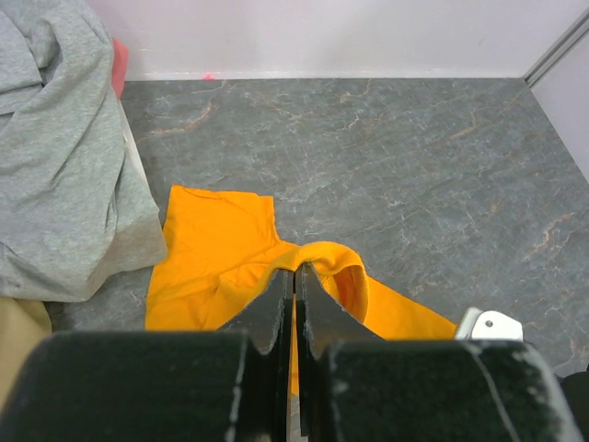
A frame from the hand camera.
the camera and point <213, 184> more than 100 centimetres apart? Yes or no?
No.
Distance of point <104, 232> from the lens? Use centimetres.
39.9 centimetres.
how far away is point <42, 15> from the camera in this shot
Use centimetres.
39.3 centimetres.
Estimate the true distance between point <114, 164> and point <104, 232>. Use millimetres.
86 millimetres.
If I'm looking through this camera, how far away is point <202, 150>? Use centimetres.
60.5 centimetres.
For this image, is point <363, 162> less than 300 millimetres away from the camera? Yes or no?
No.
